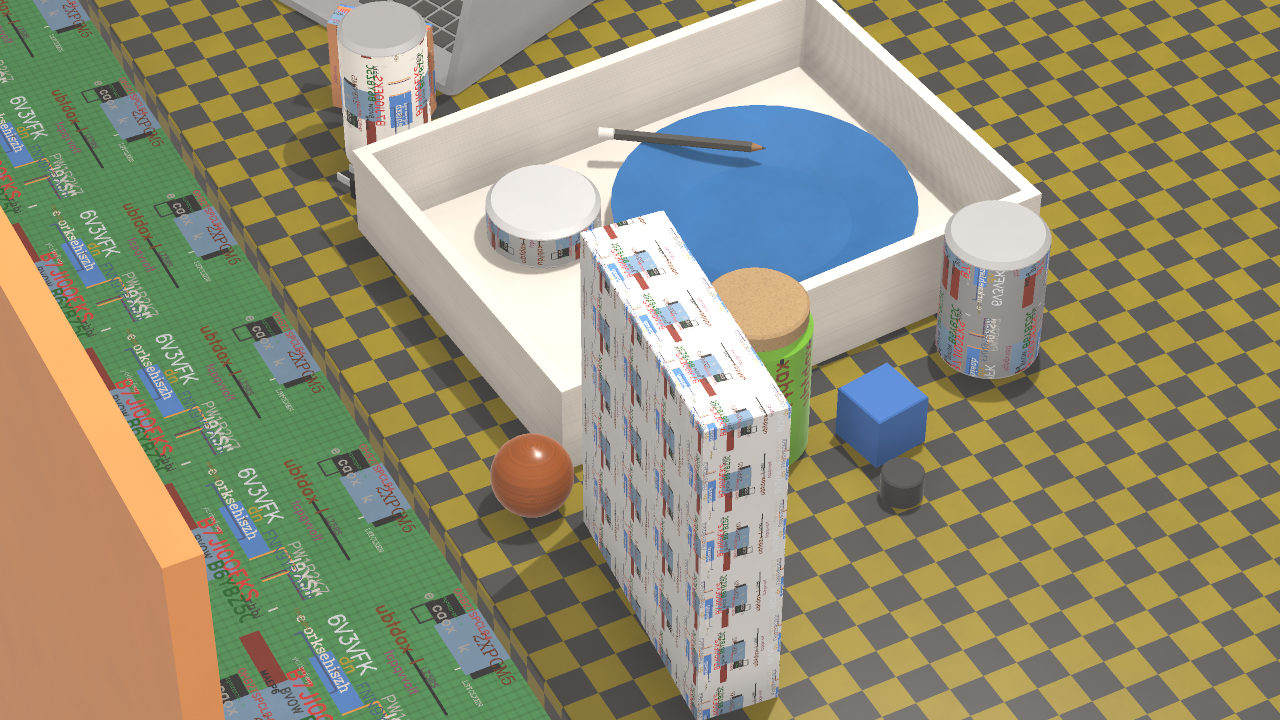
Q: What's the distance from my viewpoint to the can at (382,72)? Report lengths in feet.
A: 8.1
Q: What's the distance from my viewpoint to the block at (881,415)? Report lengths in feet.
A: 7.5
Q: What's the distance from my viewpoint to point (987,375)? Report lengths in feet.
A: 7.7
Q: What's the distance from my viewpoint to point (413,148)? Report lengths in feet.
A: 8.0
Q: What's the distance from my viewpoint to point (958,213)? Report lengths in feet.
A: 7.6
